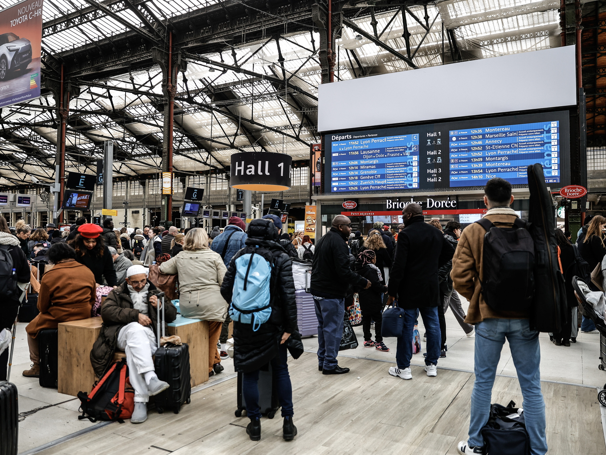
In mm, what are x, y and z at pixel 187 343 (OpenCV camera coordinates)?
(-1092, 1097, 4185)

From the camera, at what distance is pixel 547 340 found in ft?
20.2

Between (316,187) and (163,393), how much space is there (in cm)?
2055

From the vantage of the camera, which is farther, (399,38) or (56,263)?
(399,38)

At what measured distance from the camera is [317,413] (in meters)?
3.65

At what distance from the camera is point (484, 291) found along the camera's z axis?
2651 millimetres

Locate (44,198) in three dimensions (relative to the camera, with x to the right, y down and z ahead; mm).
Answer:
(-19300, -2171, 32933)

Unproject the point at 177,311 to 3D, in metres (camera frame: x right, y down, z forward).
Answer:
(-1.40, 0.94, 4.94)

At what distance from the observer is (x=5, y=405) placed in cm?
235

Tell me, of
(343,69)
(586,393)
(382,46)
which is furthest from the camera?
(343,69)

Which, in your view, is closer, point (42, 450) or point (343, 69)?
point (42, 450)

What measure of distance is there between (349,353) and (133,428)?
9.53 ft

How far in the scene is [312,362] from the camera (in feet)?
16.8

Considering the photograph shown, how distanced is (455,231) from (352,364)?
2.83 meters

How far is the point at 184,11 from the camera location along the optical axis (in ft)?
58.6

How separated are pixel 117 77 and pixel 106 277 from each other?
65.9 feet

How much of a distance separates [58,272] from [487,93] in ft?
32.4

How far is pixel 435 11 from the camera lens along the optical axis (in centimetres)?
1652

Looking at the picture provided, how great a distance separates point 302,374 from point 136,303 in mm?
1887

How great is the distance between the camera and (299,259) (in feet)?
24.6

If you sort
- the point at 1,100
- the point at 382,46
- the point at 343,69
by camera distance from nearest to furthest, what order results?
the point at 1,100
the point at 382,46
the point at 343,69

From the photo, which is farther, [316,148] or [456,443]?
[316,148]

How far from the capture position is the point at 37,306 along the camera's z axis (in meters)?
4.41
